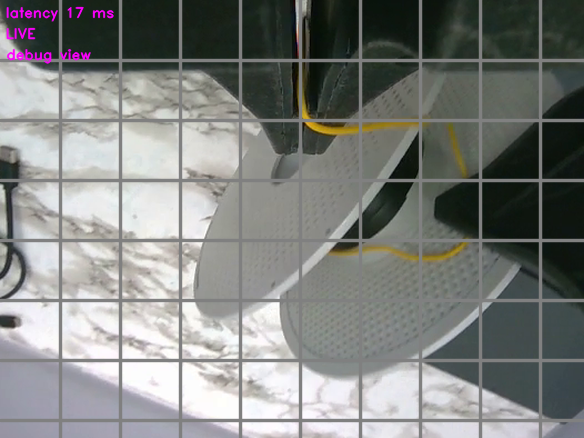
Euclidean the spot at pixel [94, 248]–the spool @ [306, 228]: 39.4 centimetres
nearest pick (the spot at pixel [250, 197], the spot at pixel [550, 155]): the spot at pixel [550, 155]
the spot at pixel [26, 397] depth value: 52.4 centimetres
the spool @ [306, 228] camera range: 15.8 centimetres
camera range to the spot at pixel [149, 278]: 49.5 centimetres
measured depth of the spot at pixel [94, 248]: 48.0 centimetres
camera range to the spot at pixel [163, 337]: 53.6 centimetres
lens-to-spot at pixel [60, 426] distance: 51.7 centimetres
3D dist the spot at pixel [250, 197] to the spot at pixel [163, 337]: 36.6 centimetres
